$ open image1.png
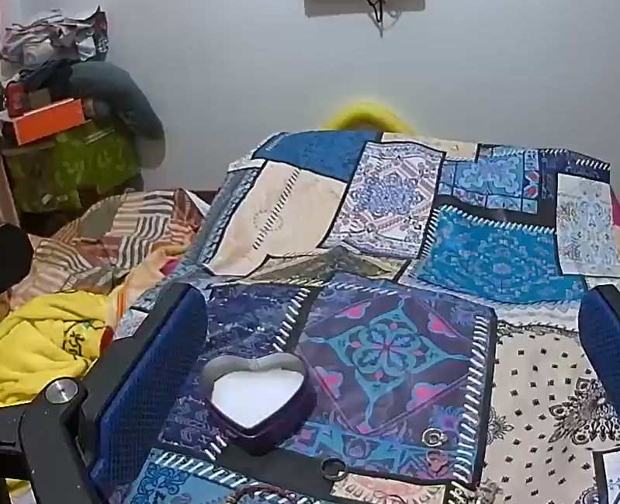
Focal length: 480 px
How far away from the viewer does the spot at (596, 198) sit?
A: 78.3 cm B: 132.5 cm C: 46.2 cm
A: 78.3 cm
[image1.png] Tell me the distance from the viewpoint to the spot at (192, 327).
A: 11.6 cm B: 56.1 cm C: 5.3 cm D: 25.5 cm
A: 11.6 cm
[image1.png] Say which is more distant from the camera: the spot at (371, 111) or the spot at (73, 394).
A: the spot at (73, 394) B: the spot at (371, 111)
B: the spot at (371, 111)
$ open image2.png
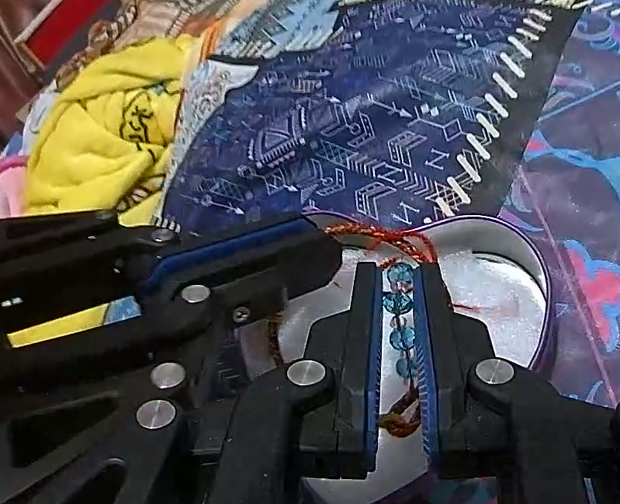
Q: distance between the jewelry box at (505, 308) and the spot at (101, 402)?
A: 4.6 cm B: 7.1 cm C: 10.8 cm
C: 10.8 cm
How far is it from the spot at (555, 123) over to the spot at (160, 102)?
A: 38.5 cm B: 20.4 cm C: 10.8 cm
A: 38.5 cm
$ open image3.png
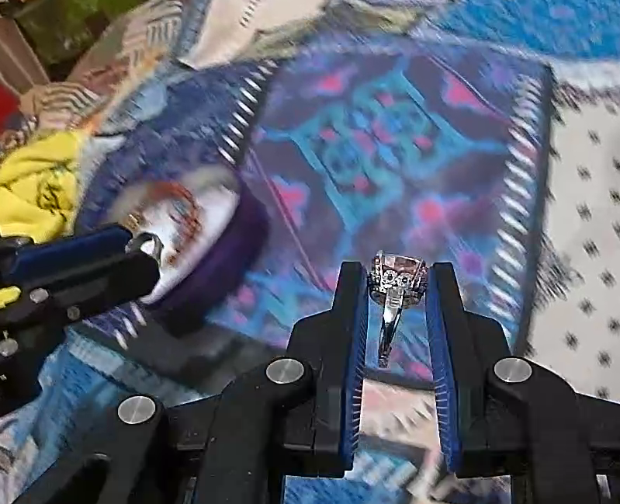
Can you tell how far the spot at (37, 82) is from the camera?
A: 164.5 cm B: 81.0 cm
A: 164.5 cm
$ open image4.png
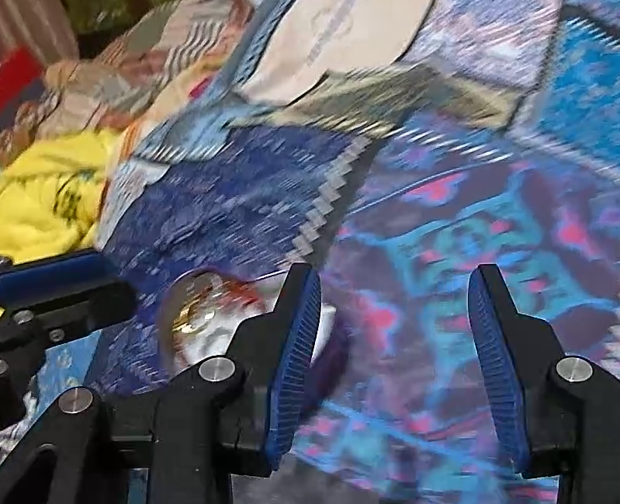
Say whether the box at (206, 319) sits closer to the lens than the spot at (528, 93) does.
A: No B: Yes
B: Yes
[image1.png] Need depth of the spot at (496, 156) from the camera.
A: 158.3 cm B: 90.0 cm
B: 90.0 cm
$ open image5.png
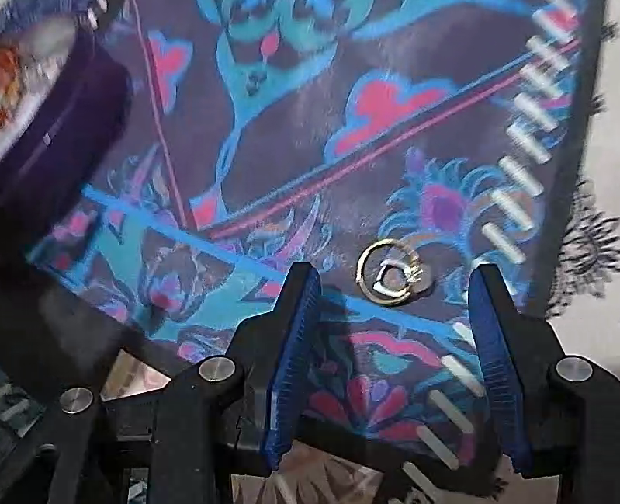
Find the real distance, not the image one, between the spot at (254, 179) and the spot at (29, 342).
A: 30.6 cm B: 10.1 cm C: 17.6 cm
B: 10.1 cm
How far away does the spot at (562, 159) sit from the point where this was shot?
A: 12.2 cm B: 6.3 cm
A: 12.2 cm
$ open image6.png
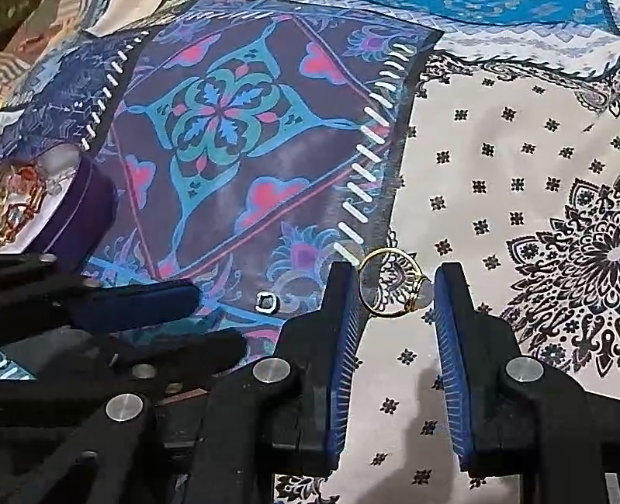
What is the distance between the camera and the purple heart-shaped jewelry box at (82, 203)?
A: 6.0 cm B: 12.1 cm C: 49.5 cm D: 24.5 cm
D: 24.5 cm
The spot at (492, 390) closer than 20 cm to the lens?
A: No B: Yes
B: Yes
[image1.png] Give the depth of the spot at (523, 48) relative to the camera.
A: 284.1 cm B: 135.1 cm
B: 135.1 cm
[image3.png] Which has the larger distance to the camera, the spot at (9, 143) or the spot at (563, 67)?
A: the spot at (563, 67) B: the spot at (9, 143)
B: the spot at (9, 143)
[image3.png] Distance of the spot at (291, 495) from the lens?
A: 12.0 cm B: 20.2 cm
B: 20.2 cm
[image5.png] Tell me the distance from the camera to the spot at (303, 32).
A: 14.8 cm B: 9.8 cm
A: 14.8 cm
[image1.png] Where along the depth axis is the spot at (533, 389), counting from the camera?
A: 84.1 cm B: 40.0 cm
B: 40.0 cm
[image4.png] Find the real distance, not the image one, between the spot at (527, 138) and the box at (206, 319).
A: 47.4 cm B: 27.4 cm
B: 27.4 cm
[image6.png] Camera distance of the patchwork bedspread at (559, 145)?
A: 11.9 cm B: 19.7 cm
B: 19.7 cm
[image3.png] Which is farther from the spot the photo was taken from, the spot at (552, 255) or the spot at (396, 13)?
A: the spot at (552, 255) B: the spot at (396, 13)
B: the spot at (396, 13)
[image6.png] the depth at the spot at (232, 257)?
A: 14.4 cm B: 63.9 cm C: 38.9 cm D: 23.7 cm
D: 23.7 cm
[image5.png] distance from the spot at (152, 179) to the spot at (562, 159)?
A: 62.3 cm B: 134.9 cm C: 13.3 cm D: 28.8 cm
C: 13.3 cm
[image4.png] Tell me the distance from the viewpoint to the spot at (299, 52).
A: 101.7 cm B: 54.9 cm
B: 54.9 cm
